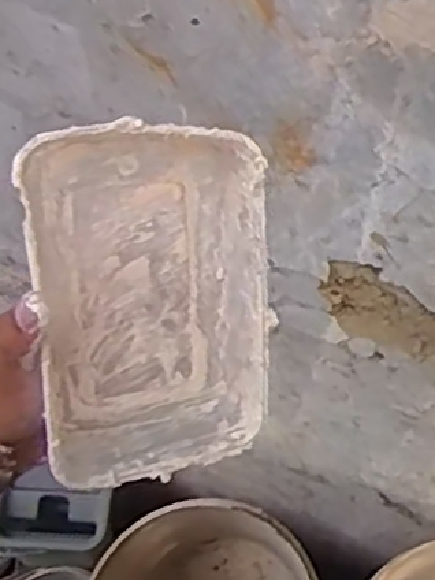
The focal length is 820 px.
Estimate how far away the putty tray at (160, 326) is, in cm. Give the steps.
Edge pixels: (137, 118), (137, 480)
Physical size ~ 17.9 cm
Apparent size = 480 - 118 = 362 px
Distance = focal length * physical size / apparent size = 820 * 17.9 / 362 = 40.5 cm
